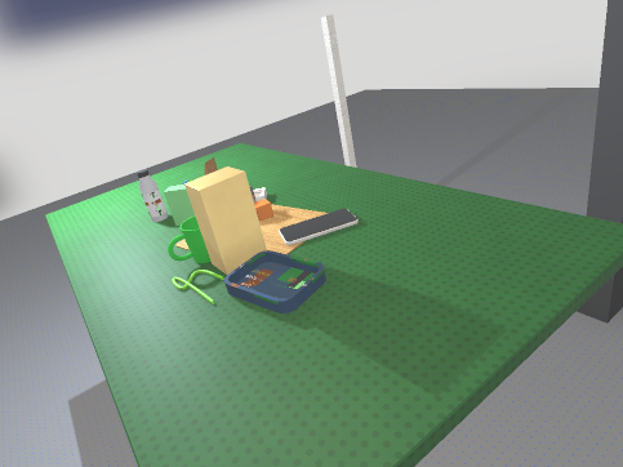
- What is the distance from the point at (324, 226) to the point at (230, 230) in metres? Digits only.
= 0.207
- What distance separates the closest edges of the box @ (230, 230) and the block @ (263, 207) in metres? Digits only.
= 0.109
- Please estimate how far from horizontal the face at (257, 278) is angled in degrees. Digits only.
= 1
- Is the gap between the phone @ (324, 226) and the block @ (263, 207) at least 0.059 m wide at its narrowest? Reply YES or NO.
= YES
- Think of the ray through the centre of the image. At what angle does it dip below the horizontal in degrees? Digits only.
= 27
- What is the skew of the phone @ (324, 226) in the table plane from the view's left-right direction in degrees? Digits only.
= 18
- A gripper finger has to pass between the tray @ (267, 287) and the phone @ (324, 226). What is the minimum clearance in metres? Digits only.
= 0.058
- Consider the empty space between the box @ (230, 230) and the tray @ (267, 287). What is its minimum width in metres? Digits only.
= 0.019
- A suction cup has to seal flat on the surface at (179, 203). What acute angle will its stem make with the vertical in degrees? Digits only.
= 90
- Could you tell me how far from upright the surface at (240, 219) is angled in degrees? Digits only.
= 0
